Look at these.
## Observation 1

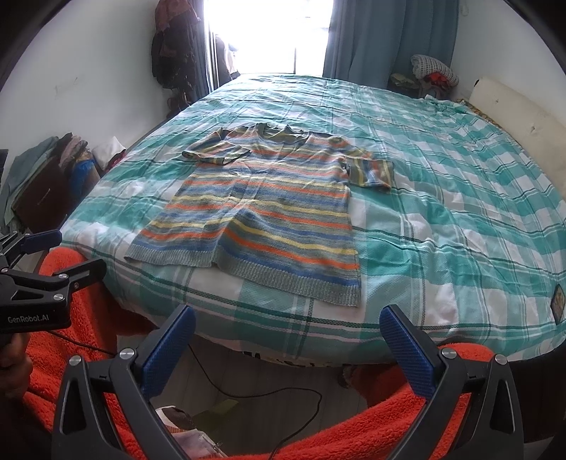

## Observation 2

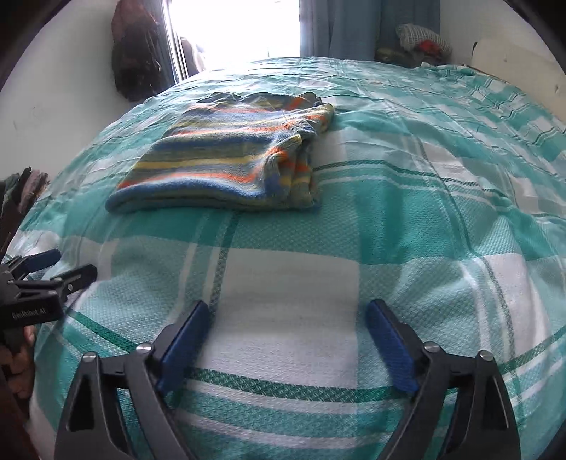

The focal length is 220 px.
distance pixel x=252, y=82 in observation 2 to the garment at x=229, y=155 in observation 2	0.430 m
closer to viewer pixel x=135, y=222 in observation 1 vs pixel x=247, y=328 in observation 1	pixel x=247, y=328 in observation 1
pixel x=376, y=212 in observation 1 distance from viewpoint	0.391 m
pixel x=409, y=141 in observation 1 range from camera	0.661 m
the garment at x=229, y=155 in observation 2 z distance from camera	0.167 m
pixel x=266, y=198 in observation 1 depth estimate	0.400 m
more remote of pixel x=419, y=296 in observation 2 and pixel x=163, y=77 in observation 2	pixel x=163, y=77 in observation 2
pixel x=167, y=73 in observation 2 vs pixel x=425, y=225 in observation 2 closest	pixel x=425, y=225 in observation 2
